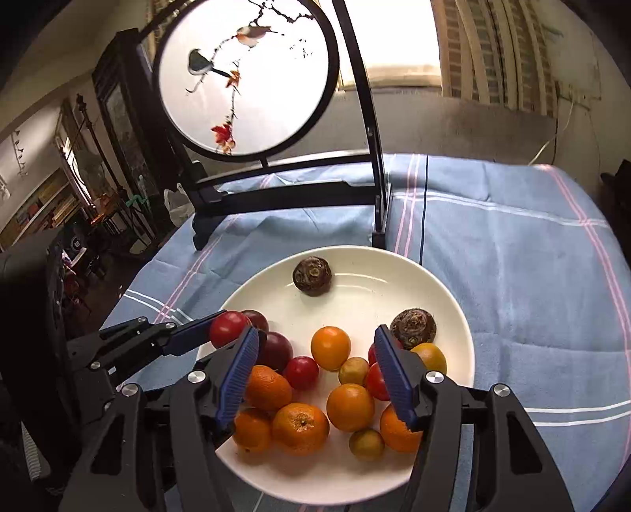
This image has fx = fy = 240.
Q: Before the grasp: does the dark wrinkled fruit at (312, 274) fit within a 77 mm grip aperture?
A: yes
Q: Between the dark wrinkled fruit at (312, 274) and the red tomato at (226, 327), what's closest to the camera?
A: the red tomato
Q: Camera distance of the white plate at (375, 283)?
A: approx. 254 mm
